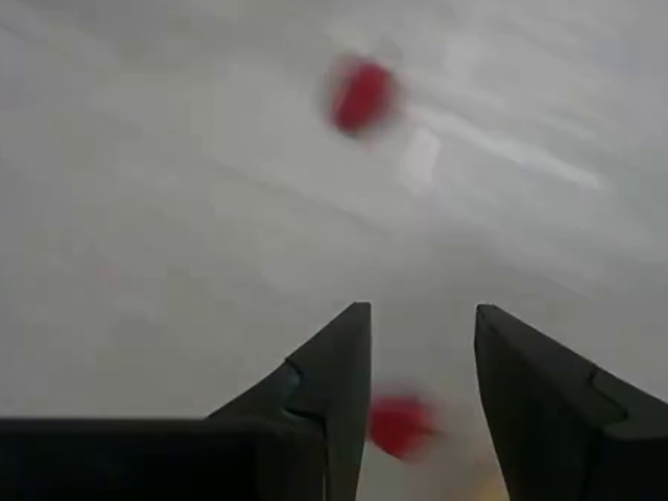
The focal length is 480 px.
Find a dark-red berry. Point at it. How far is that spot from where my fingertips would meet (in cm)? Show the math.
Where the fingertips would meet: pixel (427, 319), depth ≈ 10.9 cm
Dark-red berry: pixel (402, 423), depth ≈ 25.4 cm
Forward = object depth - fingertip depth = 25.4 - 10.9 = 14.5 cm
Right of the fingertips ≈ 0.1 cm
Down from the fingertips ≈ 8.0 cm
Distance = √(forward² + right² + down²) = √(14.5² + 0.1² + 8.0²) = 16.6 cm
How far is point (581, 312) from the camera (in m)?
0.243
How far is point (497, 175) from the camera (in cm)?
25.2
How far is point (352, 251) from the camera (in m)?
0.263
